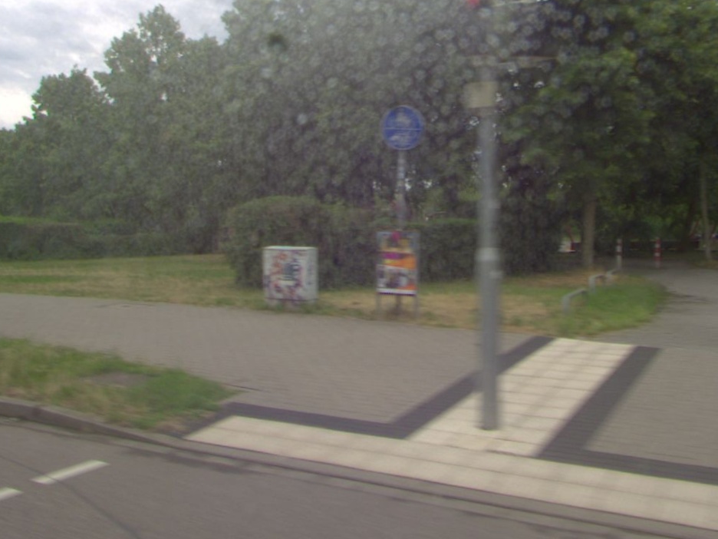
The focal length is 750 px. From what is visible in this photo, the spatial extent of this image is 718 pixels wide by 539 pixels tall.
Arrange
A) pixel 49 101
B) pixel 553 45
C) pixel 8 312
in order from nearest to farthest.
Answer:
pixel 553 45, pixel 8 312, pixel 49 101

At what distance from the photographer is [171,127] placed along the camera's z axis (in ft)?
121

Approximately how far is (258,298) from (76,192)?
39915mm

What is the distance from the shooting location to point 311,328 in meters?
10.2

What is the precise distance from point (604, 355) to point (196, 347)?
15.2 ft

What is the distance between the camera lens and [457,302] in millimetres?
12944

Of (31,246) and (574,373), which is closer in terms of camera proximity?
(574,373)

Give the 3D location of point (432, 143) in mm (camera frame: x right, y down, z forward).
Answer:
(2137, -3521, 21836)

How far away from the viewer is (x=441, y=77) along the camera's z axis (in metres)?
20.7

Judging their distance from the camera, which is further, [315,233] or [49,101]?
[49,101]

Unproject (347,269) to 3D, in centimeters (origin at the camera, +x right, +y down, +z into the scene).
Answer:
(-25, -1, 1676)

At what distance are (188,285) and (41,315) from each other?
18.3ft

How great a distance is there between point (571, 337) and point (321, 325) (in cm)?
334

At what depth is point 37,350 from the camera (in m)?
8.70

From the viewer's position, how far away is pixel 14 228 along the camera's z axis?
1221 inches

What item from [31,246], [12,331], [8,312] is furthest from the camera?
[31,246]

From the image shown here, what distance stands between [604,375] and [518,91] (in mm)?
17851

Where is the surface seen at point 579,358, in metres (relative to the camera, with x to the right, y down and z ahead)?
(2.30, 0.89, 7.92)

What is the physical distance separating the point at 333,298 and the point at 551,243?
8480 millimetres

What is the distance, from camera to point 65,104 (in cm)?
6315

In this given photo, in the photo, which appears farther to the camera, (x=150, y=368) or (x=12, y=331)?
(x=12, y=331)

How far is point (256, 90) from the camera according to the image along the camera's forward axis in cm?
2463

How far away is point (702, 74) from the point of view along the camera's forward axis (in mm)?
17981
